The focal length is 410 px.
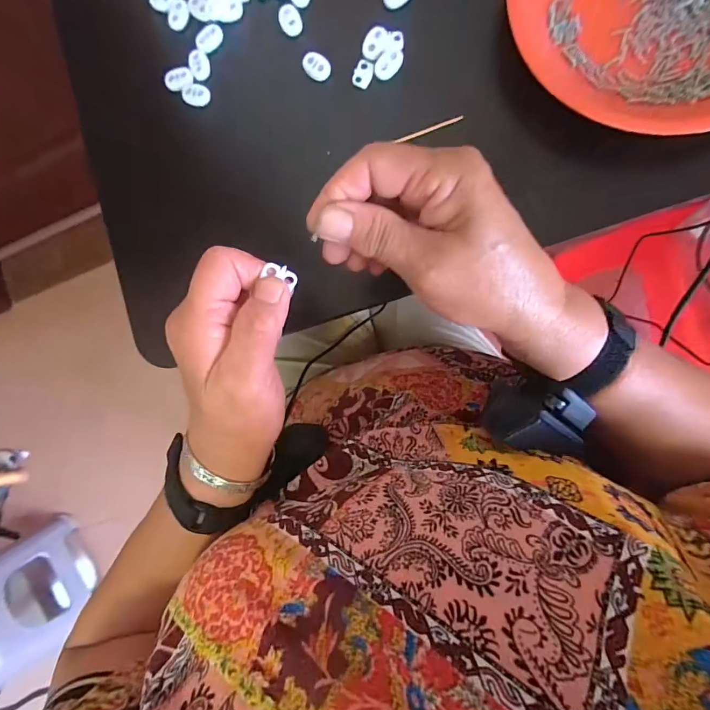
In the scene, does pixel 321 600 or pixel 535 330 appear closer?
pixel 321 600

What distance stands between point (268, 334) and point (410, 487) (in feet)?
0.351

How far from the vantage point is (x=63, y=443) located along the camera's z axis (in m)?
1.328

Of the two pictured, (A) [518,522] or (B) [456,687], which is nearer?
(B) [456,687]

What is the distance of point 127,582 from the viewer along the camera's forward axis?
0.273 m

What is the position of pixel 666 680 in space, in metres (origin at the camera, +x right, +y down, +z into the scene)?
(0.101, 0.106, 0.134)

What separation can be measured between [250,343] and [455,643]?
148 millimetres

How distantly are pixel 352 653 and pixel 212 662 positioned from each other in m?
0.063

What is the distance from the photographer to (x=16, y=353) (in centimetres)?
127.2

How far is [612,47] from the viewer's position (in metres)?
0.265

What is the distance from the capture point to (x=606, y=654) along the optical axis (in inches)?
5.49

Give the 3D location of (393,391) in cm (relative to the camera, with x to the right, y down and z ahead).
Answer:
(3.1, 2.9, 32.4)

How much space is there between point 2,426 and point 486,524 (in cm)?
162.5

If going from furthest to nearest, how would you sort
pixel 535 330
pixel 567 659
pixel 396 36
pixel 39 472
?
pixel 39 472 → pixel 396 36 → pixel 535 330 → pixel 567 659

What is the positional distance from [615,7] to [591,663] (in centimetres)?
36.8

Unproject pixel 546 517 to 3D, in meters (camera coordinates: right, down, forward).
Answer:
(0.083, 0.070, 0.178)

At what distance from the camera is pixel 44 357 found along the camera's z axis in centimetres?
128.6

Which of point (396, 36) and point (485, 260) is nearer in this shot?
point (485, 260)

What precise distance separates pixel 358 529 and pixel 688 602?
127 mm

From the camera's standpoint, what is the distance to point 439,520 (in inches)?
7.43

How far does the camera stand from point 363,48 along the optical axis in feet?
0.954

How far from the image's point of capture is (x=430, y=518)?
191mm

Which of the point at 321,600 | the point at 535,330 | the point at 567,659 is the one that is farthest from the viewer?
the point at 535,330
